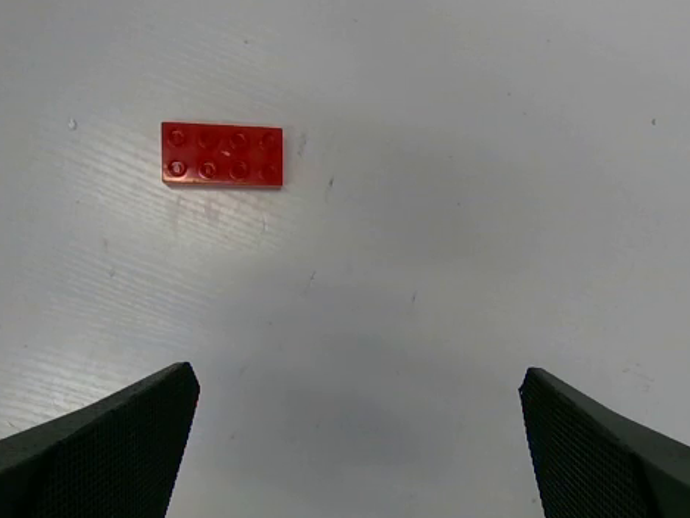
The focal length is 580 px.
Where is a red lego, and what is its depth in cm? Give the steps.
Position in the image: (202, 155)
Endpoints: (161, 154), (281, 156)
Span in pixels = √((281 − 161)² + (156 − 154)²) = 120 px
Physical span ≈ 6.2 cm
Depth = focal length × physical span ÷ span in pixels = 580 × 6.2 ÷ 120 = 30.0 cm
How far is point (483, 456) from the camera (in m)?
0.376
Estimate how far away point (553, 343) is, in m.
0.380
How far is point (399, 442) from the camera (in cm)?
36.1
